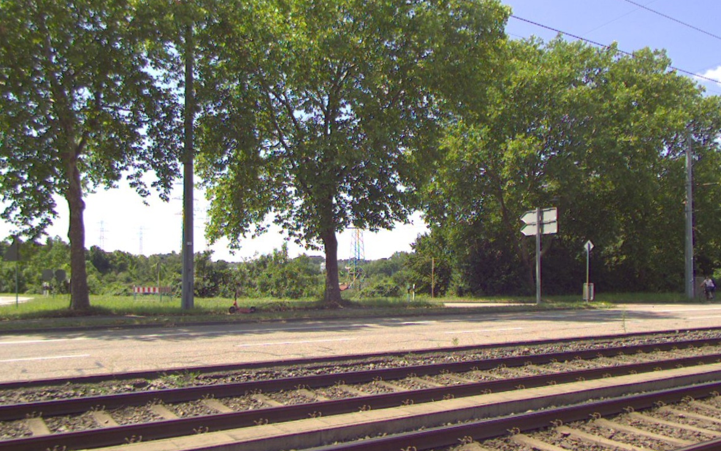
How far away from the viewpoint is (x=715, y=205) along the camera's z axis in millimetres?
45470

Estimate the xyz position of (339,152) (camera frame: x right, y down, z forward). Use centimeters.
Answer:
(-80, -256, 2239)

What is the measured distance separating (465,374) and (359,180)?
744 inches

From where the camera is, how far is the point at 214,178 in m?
27.6

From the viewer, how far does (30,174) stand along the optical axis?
19.9 m

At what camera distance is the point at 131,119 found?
21.5m

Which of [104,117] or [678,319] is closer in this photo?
[678,319]

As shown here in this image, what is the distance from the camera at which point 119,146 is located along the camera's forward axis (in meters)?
21.9

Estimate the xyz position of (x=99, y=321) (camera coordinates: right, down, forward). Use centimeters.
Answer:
(-749, 262, 1666)

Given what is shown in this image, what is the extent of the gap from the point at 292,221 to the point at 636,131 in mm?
22024

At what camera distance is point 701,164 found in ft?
158

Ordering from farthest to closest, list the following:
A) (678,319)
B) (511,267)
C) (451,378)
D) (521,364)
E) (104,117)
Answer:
(511,267) → (104,117) → (678,319) → (521,364) → (451,378)

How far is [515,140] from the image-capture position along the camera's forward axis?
125 ft

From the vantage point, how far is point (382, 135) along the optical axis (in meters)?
22.8

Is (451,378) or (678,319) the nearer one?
(451,378)

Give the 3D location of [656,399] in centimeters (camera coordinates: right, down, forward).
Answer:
(362, 206, 762)

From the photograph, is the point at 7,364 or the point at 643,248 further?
the point at 643,248

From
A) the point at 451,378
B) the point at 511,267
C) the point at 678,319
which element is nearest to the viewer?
the point at 451,378

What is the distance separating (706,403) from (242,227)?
26468mm

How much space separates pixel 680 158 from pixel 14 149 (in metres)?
42.7

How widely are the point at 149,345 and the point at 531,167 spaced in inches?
1443

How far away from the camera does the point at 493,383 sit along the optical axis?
831cm

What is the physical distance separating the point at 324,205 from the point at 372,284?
22.0m
